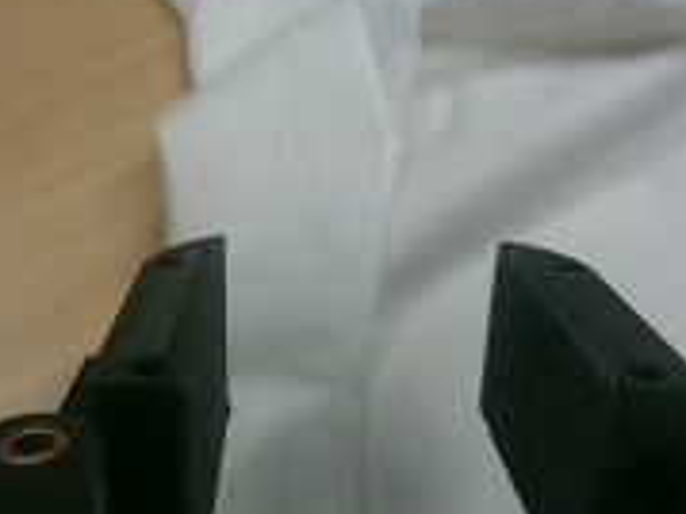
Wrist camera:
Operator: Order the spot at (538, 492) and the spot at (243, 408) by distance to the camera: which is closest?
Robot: the spot at (538, 492)
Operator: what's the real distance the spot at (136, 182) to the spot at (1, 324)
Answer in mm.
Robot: 35 mm
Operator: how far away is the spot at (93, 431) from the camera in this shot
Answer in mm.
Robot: 71 mm
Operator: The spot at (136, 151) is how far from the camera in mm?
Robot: 153 mm
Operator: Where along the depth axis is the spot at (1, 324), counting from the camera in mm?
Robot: 131 mm
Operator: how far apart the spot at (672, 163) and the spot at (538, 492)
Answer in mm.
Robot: 96 mm
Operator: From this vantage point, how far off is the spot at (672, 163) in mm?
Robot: 163 mm
